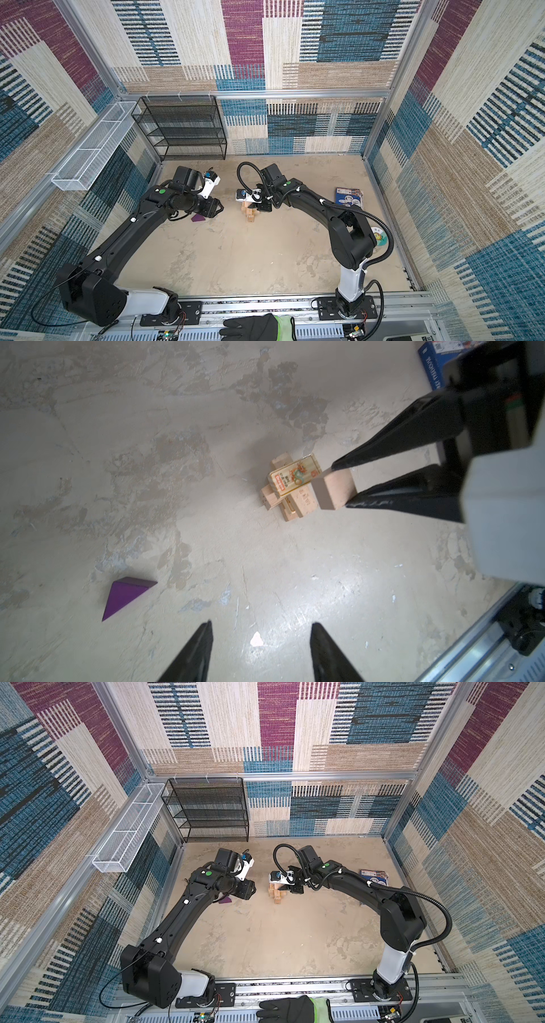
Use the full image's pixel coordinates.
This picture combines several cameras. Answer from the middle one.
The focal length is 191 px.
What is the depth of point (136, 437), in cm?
28.1
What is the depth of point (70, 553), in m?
0.24
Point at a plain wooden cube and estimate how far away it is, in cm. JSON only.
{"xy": [334, 491], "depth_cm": 15.9}
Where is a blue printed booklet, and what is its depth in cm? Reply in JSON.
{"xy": [433, 364], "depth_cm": 38.2}
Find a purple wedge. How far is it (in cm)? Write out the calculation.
Position in the image: (126, 597)
Endpoints: (115, 581), (129, 601)
Size in the image = √((129 − 115)² + (601 − 581)²) = 24 px
Real size ≈ 2.9 cm
Distance from the camera = focal length × real size ÷ size in the image = 191 × 2.9 ÷ 24 = 23.1 cm
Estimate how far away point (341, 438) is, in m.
0.34
